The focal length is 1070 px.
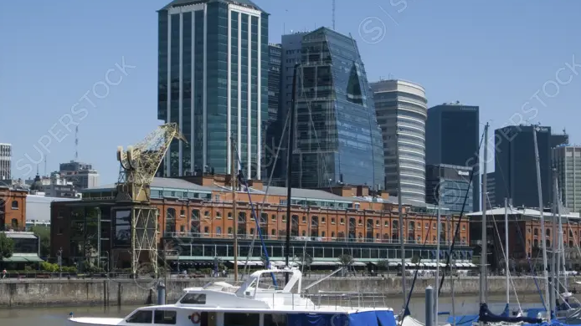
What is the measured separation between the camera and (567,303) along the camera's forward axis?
221ft

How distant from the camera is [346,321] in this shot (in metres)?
44.1

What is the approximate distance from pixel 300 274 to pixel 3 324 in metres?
31.4

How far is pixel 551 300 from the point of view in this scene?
61684 mm

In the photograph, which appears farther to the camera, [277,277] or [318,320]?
[277,277]

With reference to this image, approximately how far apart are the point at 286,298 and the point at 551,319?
18812mm

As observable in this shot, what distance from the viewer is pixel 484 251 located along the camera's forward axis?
65201 mm

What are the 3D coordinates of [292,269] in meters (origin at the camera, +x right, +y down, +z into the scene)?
(0.09, 4.70, 46.96)

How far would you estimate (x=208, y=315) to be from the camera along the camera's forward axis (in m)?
45.8

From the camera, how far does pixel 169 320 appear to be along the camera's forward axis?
153ft

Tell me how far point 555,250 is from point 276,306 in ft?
79.5

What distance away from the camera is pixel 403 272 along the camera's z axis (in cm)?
5357

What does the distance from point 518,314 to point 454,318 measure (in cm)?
419

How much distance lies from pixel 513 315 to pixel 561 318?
3452 mm

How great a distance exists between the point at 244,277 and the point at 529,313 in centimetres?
2803

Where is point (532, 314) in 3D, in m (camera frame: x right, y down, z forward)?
(15.90, 10.01, 70.30)

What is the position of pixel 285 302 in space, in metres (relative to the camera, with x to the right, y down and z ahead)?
(-0.20, 6.05, 46.30)

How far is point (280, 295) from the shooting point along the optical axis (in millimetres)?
46431

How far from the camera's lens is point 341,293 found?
48.5 m
